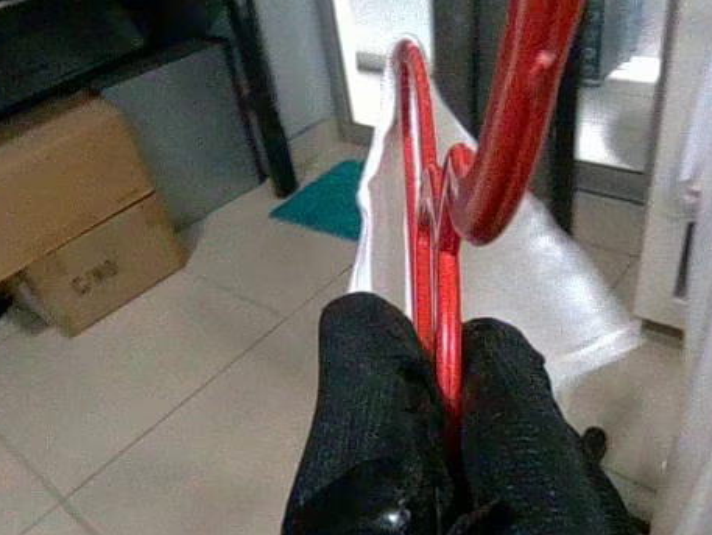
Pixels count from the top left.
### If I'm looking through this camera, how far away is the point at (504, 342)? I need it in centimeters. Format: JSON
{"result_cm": 8.5}

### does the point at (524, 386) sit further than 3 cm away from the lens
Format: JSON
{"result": true}

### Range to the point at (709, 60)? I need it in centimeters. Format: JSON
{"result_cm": 51.8}

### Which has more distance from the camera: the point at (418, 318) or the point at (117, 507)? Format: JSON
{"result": "point at (117, 507)"}

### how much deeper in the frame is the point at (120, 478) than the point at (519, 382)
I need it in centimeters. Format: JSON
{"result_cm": 98.4}

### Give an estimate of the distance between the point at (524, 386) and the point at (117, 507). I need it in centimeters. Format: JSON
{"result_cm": 108.6}

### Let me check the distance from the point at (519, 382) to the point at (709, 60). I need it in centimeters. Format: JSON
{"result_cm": 55.5}

